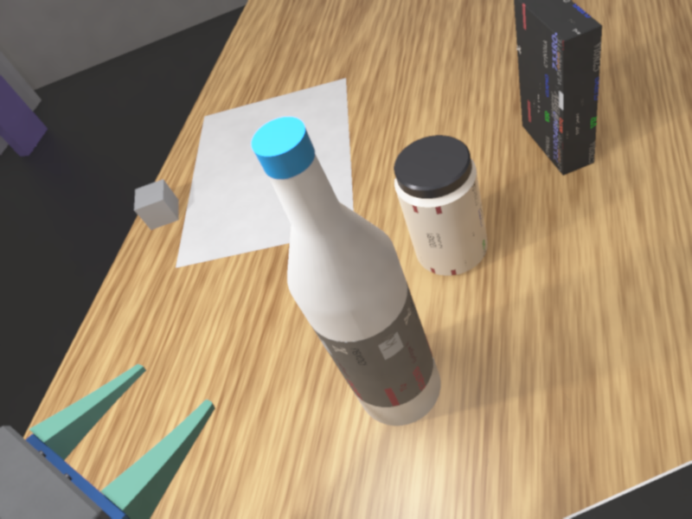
Guess how far the box seen at [559, 79] is from the lens.
(1) 0.123 m (2) 0.257 m (3) 0.059 m (4) 0.538 m
Answer: 4
Give an estimate of the distance between the bottle seen at [349, 283] and the surface at [426, 243].
(1) 0.111 m (2) 0.208 m
Answer: 2
Judging by depth only, is the bottle seen at [349, 283] nearer to the viewer than the block seen at [156, 204]?
(1) Yes (2) No
Answer: 1
